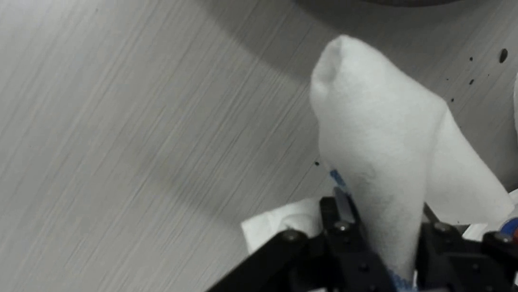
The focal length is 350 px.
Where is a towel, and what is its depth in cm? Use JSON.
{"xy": [401, 158], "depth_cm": 13.2}
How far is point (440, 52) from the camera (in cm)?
29.9
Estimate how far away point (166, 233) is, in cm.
29.6
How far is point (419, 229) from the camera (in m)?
0.134
